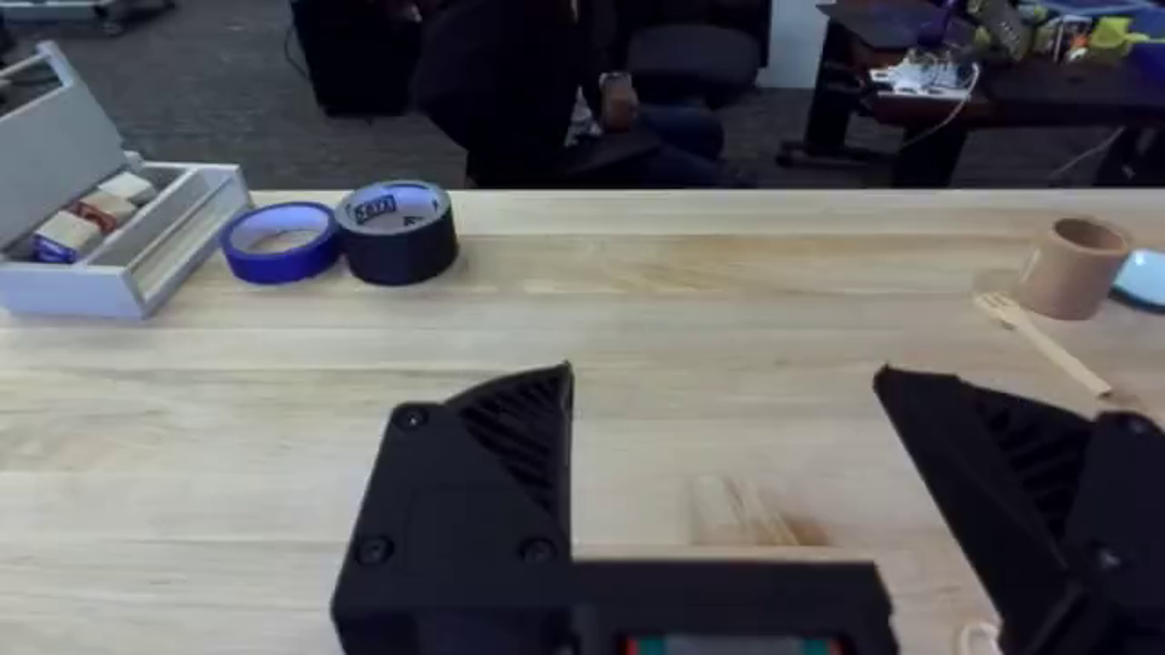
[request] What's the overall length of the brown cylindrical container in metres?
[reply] 0.079 m.
